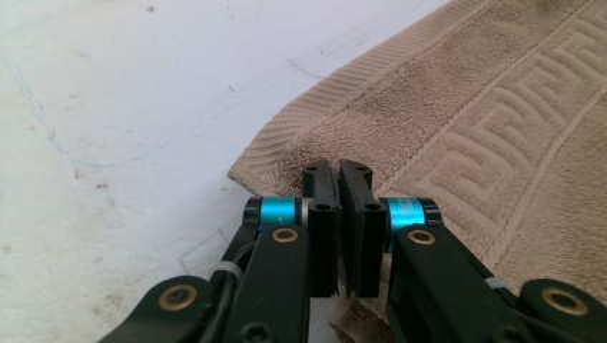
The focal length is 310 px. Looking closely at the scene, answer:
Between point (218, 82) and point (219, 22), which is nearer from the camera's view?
point (218, 82)

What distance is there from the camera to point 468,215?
0.13 m

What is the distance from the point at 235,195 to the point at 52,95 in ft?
0.41

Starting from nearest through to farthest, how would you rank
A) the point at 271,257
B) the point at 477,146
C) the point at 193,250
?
the point at 271,257 < the point at 193,250 < the point at 477,146

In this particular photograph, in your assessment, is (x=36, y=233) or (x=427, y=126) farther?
(x=427, y=126)

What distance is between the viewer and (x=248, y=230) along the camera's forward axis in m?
0.08

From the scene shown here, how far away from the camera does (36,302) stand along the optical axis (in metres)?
0.12

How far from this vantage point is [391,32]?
0.22 metres

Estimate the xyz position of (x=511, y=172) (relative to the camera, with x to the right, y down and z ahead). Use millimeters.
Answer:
(105, 0, 156)

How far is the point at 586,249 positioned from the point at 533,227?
0.063 ft

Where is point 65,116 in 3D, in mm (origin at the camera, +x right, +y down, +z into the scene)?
(-126, -29, 163)

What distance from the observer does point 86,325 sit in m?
0.11

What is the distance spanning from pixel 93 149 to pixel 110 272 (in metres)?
0.07

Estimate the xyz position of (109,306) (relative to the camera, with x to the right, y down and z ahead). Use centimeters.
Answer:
(-7.4, 5.1, 11.7)

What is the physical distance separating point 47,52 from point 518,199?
0.27 meters

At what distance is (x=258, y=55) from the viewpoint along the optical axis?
19.7 cm

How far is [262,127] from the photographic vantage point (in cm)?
15.1

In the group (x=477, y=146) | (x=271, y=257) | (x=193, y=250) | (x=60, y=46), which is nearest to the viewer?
(x=271, y=257)

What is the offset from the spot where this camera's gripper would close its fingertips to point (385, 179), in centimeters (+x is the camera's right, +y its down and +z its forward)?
(2.6, -0.4, 2.3)

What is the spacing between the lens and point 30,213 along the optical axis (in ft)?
0.44

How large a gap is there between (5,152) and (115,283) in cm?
9.3

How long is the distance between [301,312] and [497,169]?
0.14m

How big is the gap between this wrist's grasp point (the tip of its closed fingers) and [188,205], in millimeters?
68

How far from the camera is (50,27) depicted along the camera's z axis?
0.20m

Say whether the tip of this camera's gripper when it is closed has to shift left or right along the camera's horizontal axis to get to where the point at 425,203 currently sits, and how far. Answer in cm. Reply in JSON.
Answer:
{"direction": "right", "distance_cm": 2.3}

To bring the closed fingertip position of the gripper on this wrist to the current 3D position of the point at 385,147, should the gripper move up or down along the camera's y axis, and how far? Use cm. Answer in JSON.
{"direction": "up", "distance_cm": 1.9}
